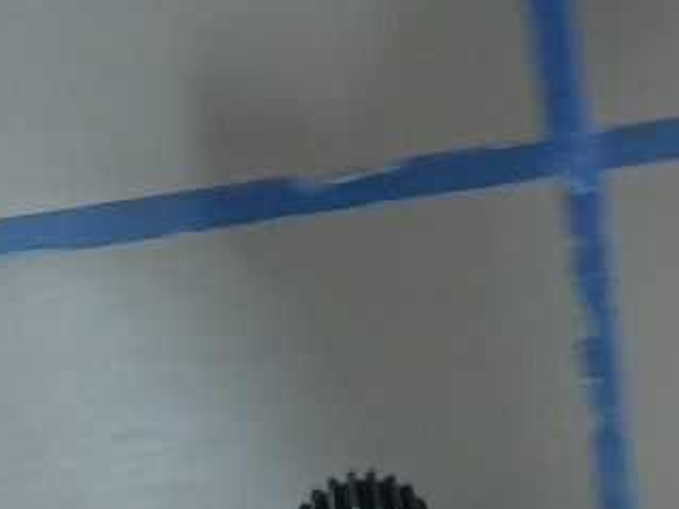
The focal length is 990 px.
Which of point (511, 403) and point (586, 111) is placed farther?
point (511, 403)

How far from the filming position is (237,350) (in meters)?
0.242

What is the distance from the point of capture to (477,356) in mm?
247

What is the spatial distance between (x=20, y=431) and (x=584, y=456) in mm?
144

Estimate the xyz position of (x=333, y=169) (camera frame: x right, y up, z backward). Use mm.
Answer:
(-2, 20, -228)

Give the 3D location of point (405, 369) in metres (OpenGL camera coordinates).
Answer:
(0.016, -0.029, -0.247)

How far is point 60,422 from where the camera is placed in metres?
0.245

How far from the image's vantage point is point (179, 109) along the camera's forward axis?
0.722ft

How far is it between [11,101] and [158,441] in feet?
0.301

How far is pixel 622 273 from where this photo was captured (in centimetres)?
24.3

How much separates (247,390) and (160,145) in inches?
2.58

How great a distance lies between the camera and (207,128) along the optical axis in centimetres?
22.2

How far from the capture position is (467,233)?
0.236 m

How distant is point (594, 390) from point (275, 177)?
0.322 feet

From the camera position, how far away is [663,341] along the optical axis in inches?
9.84

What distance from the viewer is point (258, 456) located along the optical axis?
252mm

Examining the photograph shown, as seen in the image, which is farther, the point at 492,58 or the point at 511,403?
the point at 511,403

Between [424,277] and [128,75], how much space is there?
0.276 feet

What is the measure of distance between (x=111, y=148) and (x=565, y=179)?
0.105m

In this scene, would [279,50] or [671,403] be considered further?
[671,403]

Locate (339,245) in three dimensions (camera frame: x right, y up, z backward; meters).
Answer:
(0.000, 0.002, -0.234)
